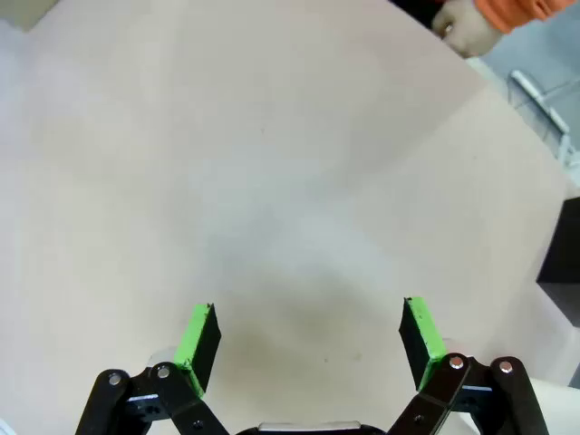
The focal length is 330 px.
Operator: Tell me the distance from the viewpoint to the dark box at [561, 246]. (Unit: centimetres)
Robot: 26.6 centimetres.
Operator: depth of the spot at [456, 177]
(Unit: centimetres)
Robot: 27.5 centimetres.
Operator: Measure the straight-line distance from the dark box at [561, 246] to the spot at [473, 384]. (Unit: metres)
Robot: 0.297 metres.
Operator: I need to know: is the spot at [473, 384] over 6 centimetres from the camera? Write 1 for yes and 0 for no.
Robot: 1
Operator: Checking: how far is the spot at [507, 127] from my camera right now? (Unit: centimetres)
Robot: 28.9 centimetres.
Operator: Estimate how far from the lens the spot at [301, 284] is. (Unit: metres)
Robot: 0.251 metres.
